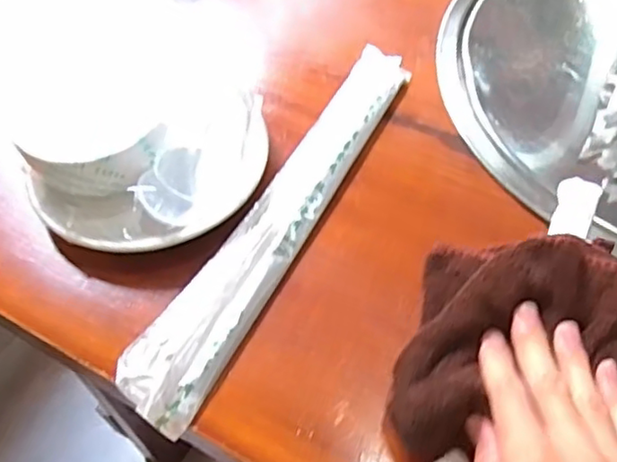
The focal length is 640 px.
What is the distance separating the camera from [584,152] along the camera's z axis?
0.44m

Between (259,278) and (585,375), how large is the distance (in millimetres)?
179

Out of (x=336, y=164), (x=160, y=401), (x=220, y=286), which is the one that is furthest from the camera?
(x=336, y=164)

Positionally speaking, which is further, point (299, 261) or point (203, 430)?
point (299, 261)

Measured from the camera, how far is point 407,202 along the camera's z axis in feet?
1.32

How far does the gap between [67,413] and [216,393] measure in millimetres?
864

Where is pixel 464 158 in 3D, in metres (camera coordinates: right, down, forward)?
(0.102, -0.048, 0.420)

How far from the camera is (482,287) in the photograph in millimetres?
336

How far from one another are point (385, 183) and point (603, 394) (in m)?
0.18

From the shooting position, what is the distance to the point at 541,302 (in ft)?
1.11

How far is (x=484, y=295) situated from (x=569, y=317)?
4.7 cm

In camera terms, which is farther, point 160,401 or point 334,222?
point 334,222

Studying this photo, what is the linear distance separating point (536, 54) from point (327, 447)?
331 mm

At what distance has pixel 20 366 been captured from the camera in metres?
1.14

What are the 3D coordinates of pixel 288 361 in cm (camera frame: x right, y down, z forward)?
(-1.1, 7.1, 34.8)

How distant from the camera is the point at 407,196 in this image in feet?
1.33

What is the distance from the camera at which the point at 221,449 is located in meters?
0.33

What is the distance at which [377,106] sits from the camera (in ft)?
1.46

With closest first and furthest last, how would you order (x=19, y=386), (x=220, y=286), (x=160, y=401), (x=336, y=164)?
(x=160, y=401)
(x=220, y=286)
(x=336, y=164)
(x=19, y=386)

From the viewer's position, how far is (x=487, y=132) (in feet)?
1.43

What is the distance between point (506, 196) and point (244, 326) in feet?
0.60

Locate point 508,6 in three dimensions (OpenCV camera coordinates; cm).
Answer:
(15.9, -17.8, 50.9)

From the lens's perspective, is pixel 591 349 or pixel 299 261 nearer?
pixel 591 349
